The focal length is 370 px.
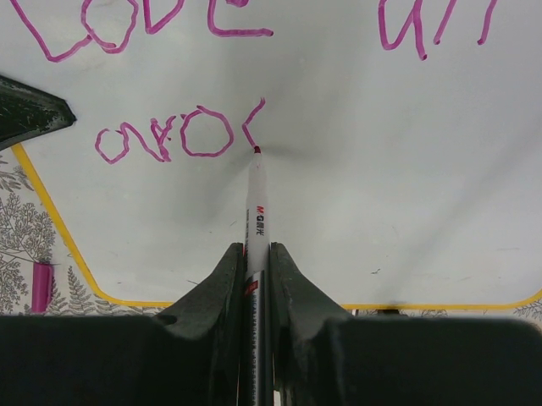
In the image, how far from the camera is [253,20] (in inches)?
5.58

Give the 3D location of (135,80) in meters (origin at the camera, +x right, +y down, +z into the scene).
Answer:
(-0.060, -0.054, 0.159)

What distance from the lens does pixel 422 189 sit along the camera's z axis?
205 mm

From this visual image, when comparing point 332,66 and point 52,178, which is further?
point 52,178

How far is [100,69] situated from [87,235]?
11.7cm

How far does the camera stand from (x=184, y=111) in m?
0.169

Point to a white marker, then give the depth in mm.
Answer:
(257, 220), 147 mm

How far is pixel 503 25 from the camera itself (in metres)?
0.145

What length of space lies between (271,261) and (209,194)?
3.75 inches

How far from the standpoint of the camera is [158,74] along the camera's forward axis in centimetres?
15.6

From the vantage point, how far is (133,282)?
0.268 metres

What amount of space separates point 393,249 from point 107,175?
0.598 ft

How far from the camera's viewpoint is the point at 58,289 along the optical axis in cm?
31.0

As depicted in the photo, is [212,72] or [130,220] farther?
[130,220]

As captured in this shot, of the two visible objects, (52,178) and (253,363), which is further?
(52,178)

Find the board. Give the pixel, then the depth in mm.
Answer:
(406, 169), 195 mm

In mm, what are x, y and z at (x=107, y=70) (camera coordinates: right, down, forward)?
(-71, -57, 155)

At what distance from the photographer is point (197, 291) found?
0.094m

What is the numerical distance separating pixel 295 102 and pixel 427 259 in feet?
0.502
